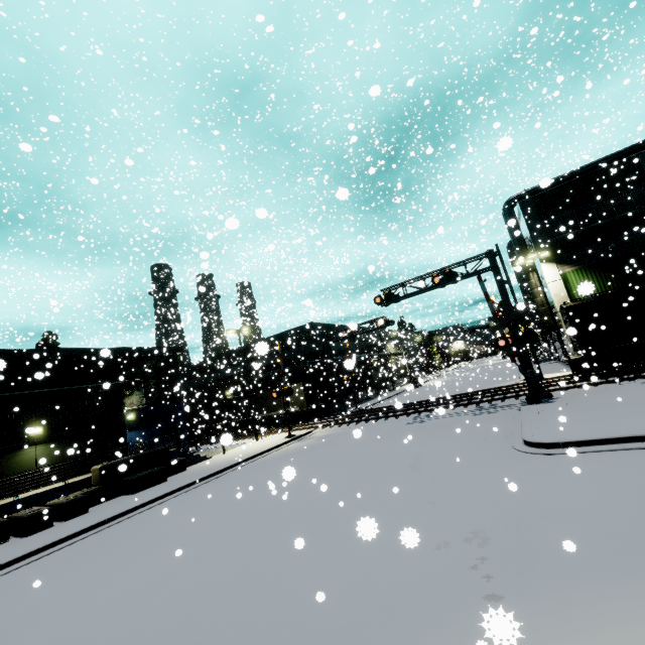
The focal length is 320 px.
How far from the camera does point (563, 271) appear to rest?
26312 millimetres

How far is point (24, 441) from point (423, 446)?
797 inches

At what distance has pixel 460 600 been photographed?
4969 millimetres

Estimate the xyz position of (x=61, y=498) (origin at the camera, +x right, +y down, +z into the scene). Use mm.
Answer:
(-12578, 8491, 15570)

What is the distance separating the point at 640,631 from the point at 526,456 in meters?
7.27

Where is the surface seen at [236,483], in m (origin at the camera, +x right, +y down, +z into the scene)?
(-4.16, 7.77, 15.59)

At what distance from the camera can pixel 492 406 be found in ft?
65.6

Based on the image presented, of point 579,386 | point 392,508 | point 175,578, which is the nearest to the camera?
point 175,578

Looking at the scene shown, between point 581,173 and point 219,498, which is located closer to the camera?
point 219,498

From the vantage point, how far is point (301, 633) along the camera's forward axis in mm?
5008

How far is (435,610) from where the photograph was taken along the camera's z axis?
16.0 feet

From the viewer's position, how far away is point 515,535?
20.7 ft

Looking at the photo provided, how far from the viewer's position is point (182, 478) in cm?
1845

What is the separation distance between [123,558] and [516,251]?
33.1 m

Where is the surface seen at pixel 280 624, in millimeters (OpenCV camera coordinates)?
(-689, 4976, 5316)

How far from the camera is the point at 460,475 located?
1012 cm

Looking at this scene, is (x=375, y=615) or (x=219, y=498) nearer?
(x=375, y=615)

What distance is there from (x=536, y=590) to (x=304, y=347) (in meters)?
34.8

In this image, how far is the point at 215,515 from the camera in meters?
11.5

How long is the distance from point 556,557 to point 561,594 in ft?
3.02

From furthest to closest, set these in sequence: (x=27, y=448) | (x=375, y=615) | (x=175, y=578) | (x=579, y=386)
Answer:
(x=579, y=386), (x=27, y=448), (x=175, y=578), (x=375, y=615)

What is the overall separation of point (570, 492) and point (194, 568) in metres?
9.19

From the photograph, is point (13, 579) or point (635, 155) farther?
point (635, 155)
